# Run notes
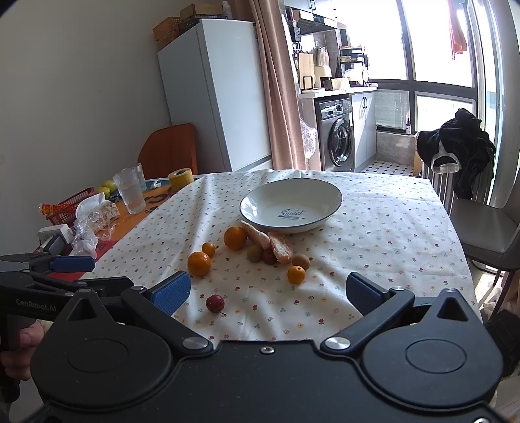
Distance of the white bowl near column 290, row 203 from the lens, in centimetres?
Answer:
Estimated at 54.0 cm.
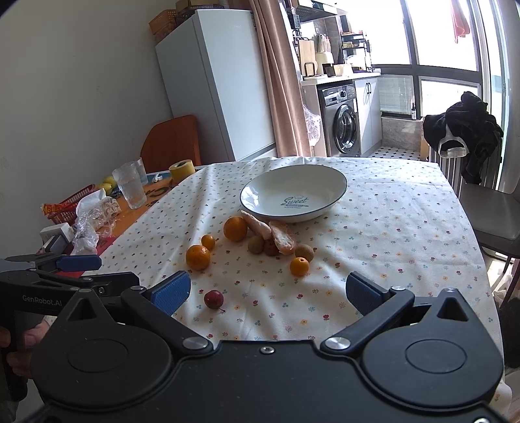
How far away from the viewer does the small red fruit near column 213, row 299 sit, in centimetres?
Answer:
I'd estimate 28.9 cm.
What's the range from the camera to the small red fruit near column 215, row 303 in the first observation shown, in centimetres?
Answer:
Maybe 30.5 cm.
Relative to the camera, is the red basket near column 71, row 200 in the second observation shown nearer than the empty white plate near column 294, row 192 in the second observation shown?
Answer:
No.
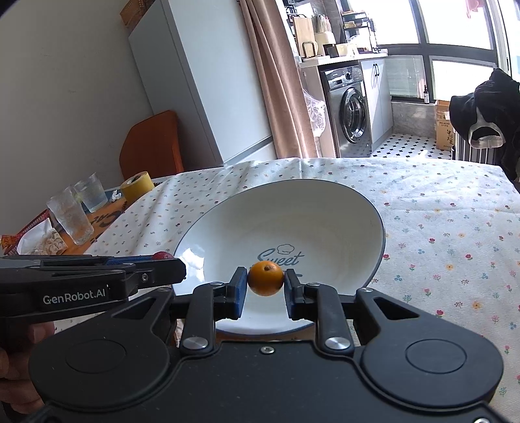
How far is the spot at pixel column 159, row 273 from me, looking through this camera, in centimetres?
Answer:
About 14.9 cm.
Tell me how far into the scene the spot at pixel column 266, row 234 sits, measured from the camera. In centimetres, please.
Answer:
Close to 28.1 cm.
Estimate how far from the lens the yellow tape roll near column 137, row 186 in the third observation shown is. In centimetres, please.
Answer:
Roughly 50.1 cm from the viewpoint.
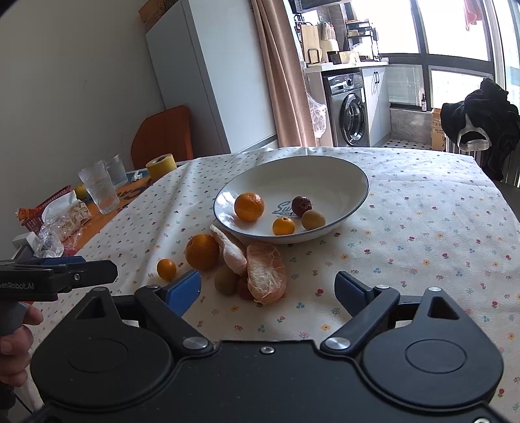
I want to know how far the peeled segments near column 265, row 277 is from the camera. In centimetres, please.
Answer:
That's 21.2 cm.
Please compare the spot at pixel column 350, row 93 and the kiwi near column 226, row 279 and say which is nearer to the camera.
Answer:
The kiwi near column 226, row 279.
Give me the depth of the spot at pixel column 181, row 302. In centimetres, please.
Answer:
About 10.6 cm.
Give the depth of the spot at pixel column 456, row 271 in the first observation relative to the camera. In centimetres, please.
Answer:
It's roughly 28.3 cm from the lens.
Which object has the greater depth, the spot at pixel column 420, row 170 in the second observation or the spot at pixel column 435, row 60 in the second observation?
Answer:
The spot at pixel column 435, row 60 in the second observation, by depth.
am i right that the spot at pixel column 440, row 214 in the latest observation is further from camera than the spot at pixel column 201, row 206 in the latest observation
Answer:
No.
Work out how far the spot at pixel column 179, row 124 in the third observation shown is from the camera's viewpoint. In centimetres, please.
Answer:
Around 107.1 cm.
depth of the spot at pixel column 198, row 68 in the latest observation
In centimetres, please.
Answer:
About 93.2 cm.
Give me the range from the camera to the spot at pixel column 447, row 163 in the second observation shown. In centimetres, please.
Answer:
Roughly 102.4 cm from the viewpoint.
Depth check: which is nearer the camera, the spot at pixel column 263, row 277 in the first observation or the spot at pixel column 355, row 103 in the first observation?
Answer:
The spot at pixel column 263, row 277 in the first observation, by the look of it.
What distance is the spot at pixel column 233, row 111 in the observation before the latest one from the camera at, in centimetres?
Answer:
Roughly 100.5 cm from the viewpoint.
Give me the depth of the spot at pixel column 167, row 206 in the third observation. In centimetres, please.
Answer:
That's 43.3 cm.
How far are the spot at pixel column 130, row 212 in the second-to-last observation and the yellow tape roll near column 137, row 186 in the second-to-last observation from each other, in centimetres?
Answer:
I get 8.3 cm.
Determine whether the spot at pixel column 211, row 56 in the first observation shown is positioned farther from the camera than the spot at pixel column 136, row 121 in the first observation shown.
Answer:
No.
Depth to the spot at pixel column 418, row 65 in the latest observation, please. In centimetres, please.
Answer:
That's 184.9 cm.
